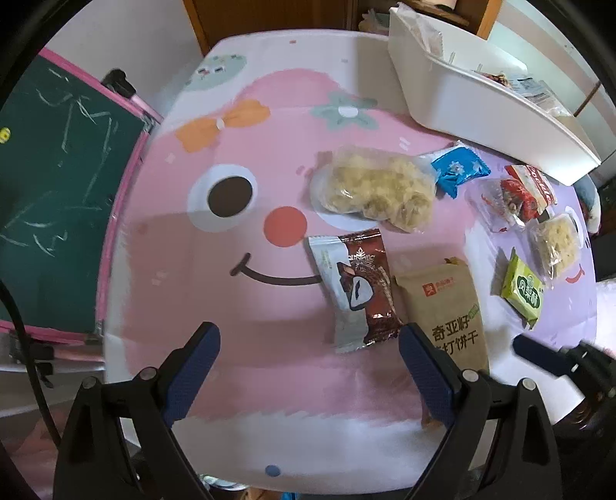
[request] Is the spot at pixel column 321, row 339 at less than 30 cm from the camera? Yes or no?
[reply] yes
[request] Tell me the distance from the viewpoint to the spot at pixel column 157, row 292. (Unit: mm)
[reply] The estimated depth of the spot at pixel column 157, row 292 from the camera is 172 mm.
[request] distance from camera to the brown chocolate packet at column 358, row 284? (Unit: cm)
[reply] The depth of the brown chocolate packet at column 358, row 284 is 15.3 cm.
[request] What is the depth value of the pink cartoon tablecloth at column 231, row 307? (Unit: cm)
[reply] In camera coordinates, the pink cartoon tablecloth at column 231, row 307 has a depth of 16.7 cm.
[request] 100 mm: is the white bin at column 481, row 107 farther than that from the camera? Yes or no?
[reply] yes
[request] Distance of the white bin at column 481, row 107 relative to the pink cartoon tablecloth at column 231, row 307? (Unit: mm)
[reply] Going straight from the pink cartoon tablecloth at column 231, row 307 to the white bin at column 481, row 107 covers 281 mm.
